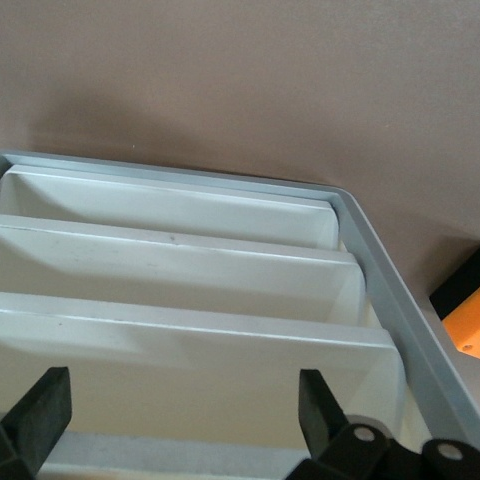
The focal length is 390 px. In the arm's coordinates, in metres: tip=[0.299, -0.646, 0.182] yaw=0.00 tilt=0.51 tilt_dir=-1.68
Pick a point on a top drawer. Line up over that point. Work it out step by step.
Top drawer: at (188, 456)
Where the gripper would land: (185, 390)
Gap right in the picture ≈ 0.003 m
Gap up in the picture ≈ -0.001 m
Picture right, in the arm's axes = (cos(yaw), sin(yaw)) = (cos(0.00), sin(0.00)) = (1.000, 0.000)
Picture up, in the arm's axes = (-sin(yaw), cos(yaw)) = (0.000, 1.000)
Move = gap right × picture right + gap up × picture up = 0.003 × (1.000, 0.000) + (-0.001) × (0.000, 1.000) = (0.003, -0.001) m
Target = tip + move = (0.299, -0.646) + (0.003, -0.001) = (0.302, -0.647) m
Length of the move = √(0.003² + (-0.001)²) = 0.003 m
Lined up before moving (within 0.02 m)? 0.003 < 0.02, so yes
